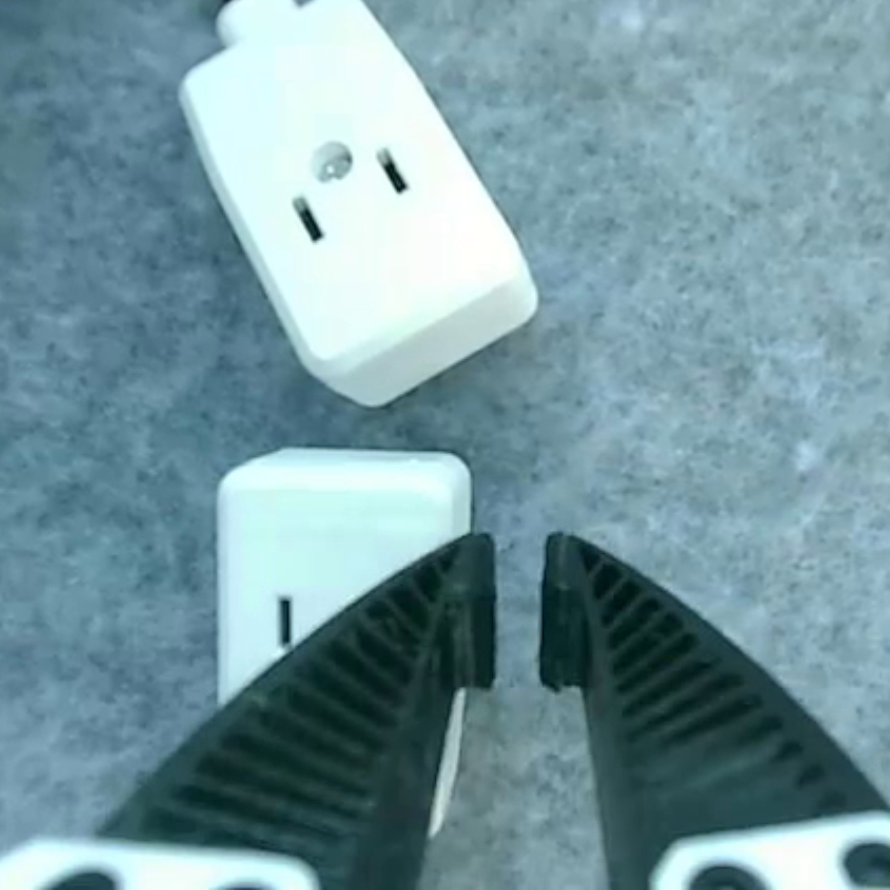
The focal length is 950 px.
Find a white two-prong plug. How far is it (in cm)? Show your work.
Location: (380, 245)
Opposite edges: (240, 241), (445, 123)
Span in pixels = sqrt((445 - 240)^2 + (241 - 123)^2) = 237 px
Real span ≈ 3.0 cm
Depth = focal length * real span / span in pixels = 950 * 3.0 / 237 = 12.0 cm
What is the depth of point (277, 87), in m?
0.126
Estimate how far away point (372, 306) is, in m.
0.120
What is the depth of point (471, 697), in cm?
14.1
